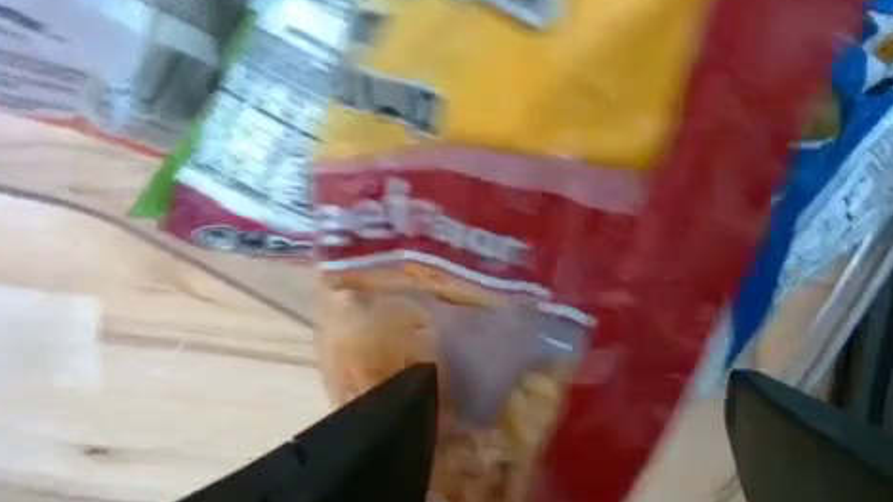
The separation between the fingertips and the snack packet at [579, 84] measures 56mm.
